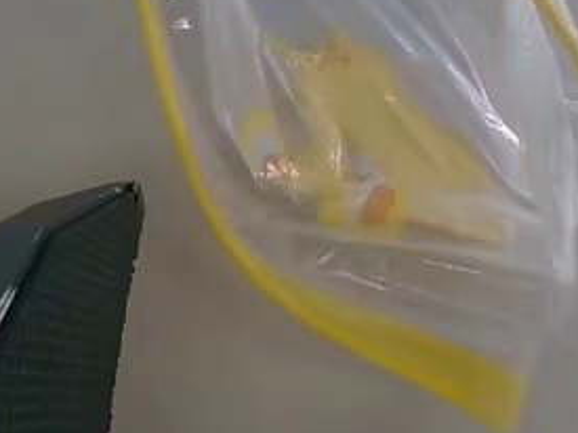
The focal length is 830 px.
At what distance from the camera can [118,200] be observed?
3.87 inches

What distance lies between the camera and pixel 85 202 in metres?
0.091

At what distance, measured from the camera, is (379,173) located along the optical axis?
0.604 feet

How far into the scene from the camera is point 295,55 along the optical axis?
19.3 cm

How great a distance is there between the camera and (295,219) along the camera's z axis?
169mm

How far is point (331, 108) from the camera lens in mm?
190

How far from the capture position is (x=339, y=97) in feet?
0.634

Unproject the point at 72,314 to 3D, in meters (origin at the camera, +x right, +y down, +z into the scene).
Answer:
(-0.021, 0.009, 0.082)

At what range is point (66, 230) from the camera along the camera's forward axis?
8.1 centimetres

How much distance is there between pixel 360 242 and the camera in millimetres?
173
